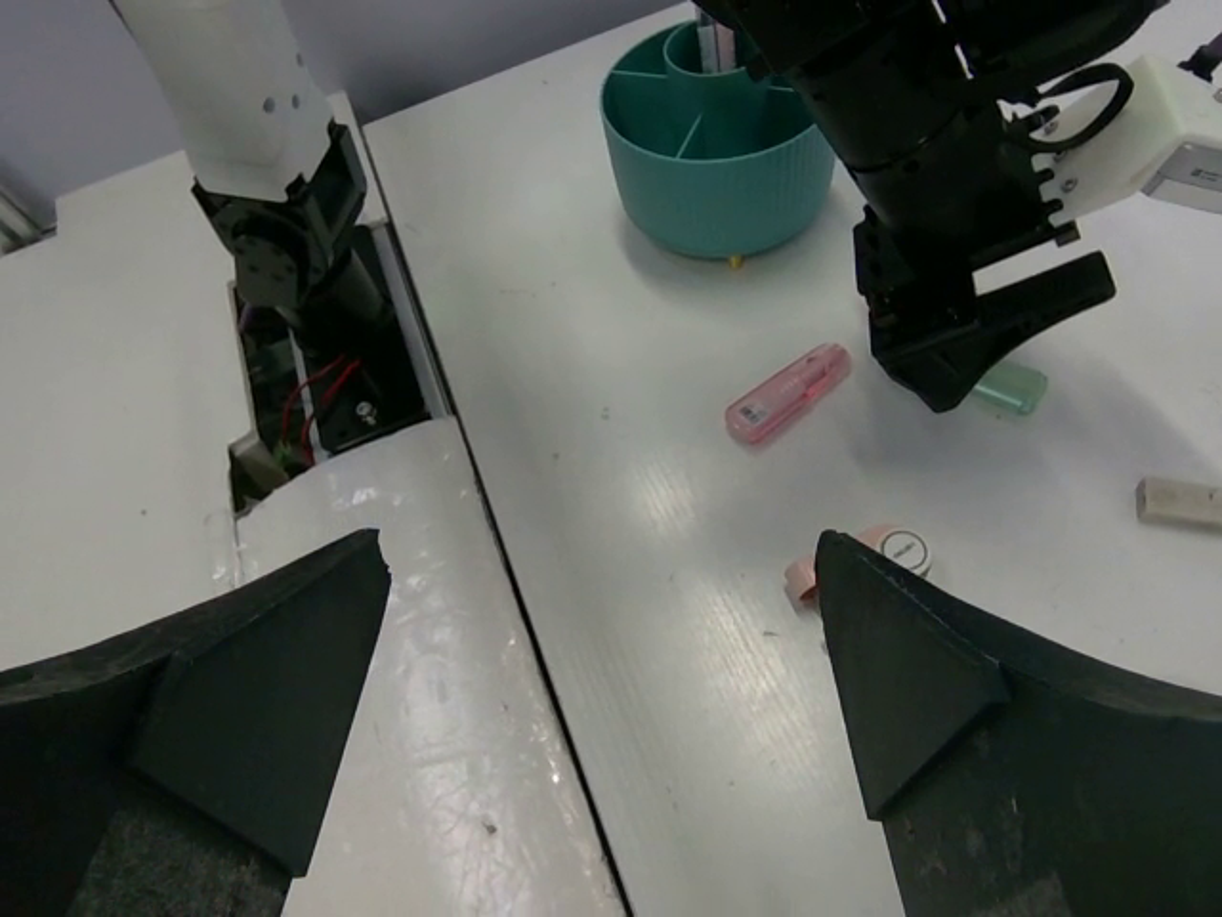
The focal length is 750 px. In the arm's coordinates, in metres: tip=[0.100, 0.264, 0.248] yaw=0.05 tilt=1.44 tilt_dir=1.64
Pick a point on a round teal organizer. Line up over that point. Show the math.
Round teal organizer: pixel (722, 161)
Going straight down, the gripper lands at: (702, 764)
Gap right in the picture ~ 0.034 m
Gap up in the picture ~ 0.298 m
Picture right, in the arm's axes = (cos(yaw), sin(yaw)) = (cos(0.05), sin(0.05)) = (0.999, 0.050)
Picture up, in the arm's axes = (-sin(yaw), cos(yaw)) = (-0.050, 0.999)
Move = gap right * picture right + gap up * picture up = 0.034 * (0.999, 0.050) + 0.298 * (-0.050, 0.999) = (0.019, 0.299) m
Goal = tip + move = (0.100, 0.264) + (0.019, 0.299) = (0.119, 0.563) m
Length of the move = sqrt(0.019**2 + 0.299**2) = 0.300 m
Lined up before moving (within 0.02 m)? 0.300 >= 0.02, so no
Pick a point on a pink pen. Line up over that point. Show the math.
Pink pen: pixel (774, 405)
Going straight down, the gripper lands at: (702, 764)
Gap right in the picture ~ 0.050 m
Gap up in the picture ~ 0.188 m
Picture right, in the arm's axes = (cos(yaw), sin(yaw)) = (cos(0.05), sin(0.05)) = (0.999, 0.050)
Picture up, in the arm's axes = (-sin(yaw), cos(yaw)) = (-0.050, 0.999)
Move = gap right * picture right + gap up * picture up = 0.050 * (0.999, 0.050) + 0.188 * (-0.050, 0.999) = (0.041, 0.190) m
Goal = tip + move = (0.100, 0.264) + (0.041, 0.190) = (0.141, 0.454) m
Length of the move = sqrt(0.041**2 + 0.190**2) = 0.194 m
Lined up before moving (within 0.02 m)? 0.194 >= 0.02, so no
